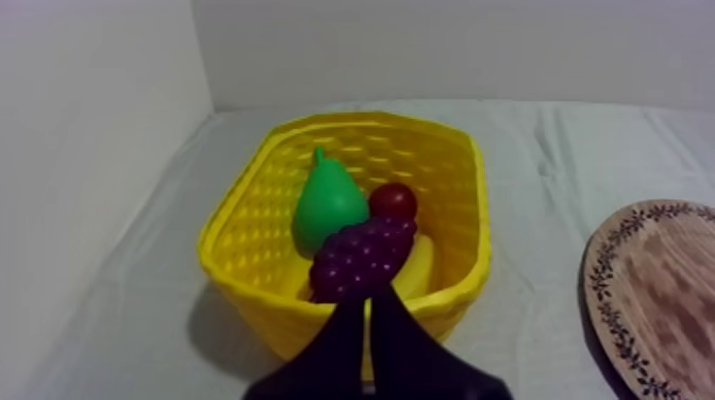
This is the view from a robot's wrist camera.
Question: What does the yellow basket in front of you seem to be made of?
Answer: It looks like plastic.

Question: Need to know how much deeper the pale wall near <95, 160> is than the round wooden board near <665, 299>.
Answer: ~0.114 m

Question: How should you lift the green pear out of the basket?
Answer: Grip its sides gently and lift straight up.

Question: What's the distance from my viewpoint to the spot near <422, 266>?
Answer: ~0.327 m

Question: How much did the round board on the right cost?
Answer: I can't tell from a photo.

